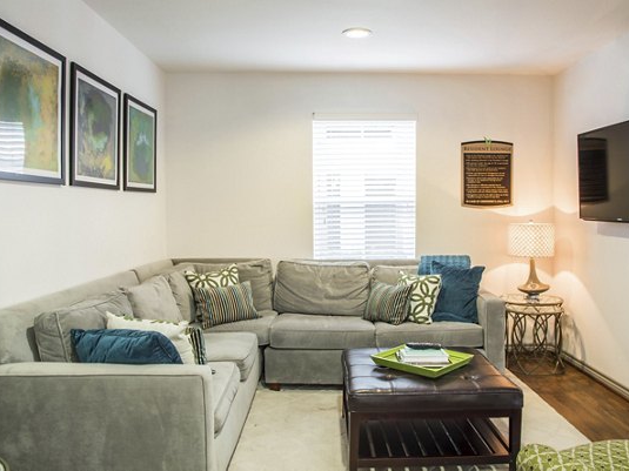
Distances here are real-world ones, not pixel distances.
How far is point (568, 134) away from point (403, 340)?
2301 mm

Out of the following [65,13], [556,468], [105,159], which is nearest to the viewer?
[556,468]

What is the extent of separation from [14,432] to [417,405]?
5.61 ft

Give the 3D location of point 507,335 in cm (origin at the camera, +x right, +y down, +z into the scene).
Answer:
(155, 80, 434)

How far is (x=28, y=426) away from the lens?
7.04 feet

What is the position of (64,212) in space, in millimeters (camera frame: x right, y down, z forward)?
(-1347, -126, 2959)

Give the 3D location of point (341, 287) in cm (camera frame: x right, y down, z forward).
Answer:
(22, 41, 432)

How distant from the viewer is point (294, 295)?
14.3ft

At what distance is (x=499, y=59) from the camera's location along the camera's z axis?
14.0 feet

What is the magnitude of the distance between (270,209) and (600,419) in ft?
9.66

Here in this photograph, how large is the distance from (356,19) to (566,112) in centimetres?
222

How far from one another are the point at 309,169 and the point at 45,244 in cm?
248

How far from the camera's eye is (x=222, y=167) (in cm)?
479

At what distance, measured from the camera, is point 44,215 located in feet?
9.08

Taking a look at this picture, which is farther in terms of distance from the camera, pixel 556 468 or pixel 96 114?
pixel 96 114

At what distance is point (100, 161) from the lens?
3.40 metres

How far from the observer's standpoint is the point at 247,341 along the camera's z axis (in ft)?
11.4

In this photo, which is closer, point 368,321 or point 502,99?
point 368,321

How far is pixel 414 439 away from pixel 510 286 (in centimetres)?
246

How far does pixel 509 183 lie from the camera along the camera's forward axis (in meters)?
4.79

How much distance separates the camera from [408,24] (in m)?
3.46

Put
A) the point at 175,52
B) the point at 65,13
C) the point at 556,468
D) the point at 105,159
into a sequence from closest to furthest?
the point at 556,468
the point at 65,13
the point at 105,159
the point at 175,52
